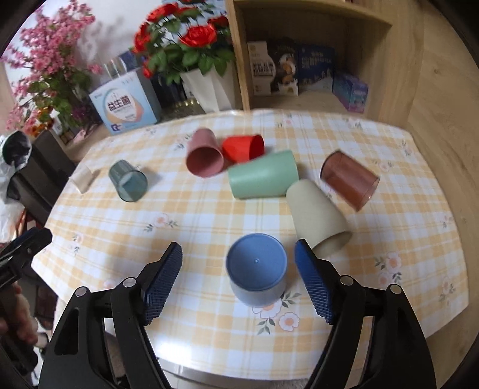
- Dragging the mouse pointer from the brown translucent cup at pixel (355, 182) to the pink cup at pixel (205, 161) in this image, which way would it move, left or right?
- Left
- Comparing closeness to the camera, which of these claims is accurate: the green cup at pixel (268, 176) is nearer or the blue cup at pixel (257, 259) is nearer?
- The blue cup is nearer
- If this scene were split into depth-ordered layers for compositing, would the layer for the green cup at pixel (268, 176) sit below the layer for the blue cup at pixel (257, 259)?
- Yes
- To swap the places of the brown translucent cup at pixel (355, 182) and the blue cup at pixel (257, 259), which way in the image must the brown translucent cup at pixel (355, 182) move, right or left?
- Left
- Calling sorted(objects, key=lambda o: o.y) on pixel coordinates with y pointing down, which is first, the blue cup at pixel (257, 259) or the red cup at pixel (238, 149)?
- The red cup
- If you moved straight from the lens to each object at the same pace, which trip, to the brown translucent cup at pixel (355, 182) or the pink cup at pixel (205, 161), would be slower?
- The pink cup
